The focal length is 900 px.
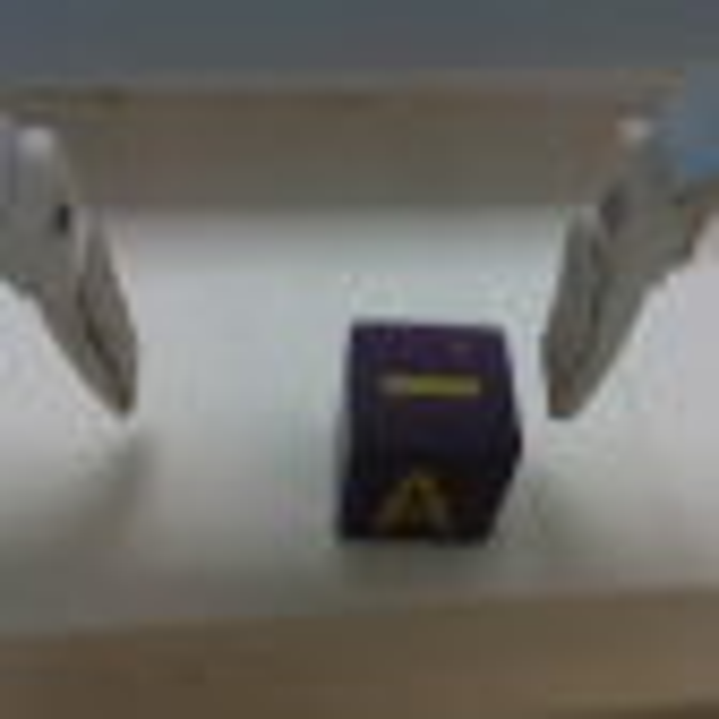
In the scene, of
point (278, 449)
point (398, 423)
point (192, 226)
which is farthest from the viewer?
point (192, 226)

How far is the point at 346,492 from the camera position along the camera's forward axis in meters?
0.17

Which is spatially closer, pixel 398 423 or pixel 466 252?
pixel 398 423

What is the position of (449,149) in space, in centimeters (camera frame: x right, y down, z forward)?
(2.5, -6.6, 28.3)

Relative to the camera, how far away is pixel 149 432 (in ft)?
0.67

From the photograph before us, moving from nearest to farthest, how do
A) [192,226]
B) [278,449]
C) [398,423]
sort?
[398,423], [278,449], [192,226]

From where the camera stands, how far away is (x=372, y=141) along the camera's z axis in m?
0.28

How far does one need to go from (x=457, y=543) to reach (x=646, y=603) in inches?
3.10

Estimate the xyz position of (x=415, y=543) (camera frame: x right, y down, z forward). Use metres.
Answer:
(0.010, 0.039, 0.192)

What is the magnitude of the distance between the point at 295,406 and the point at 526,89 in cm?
15.1

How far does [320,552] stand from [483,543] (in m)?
0.04

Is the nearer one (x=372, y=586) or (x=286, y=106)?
(x=372, y=586)

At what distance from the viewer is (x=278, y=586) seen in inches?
7.22

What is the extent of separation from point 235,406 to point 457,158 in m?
0.12

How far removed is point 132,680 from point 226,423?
10.8 cm

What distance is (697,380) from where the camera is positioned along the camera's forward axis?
23.1 centimetres

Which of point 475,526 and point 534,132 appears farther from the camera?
point 534,132

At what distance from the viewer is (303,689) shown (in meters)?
0.10

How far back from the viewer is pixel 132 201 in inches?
9.98

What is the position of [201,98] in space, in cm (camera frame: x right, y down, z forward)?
(-5.3, -8.4, 28.7)

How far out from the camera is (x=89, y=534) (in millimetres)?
187

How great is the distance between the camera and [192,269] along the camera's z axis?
0.24 m
